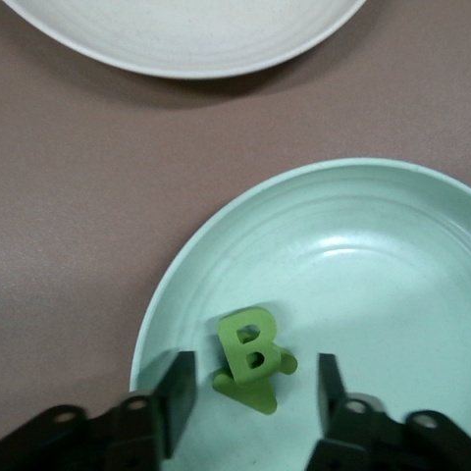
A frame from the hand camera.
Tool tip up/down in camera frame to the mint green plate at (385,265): Up
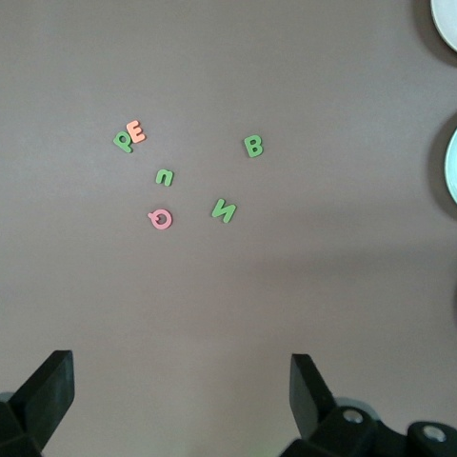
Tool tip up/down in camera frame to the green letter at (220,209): Up
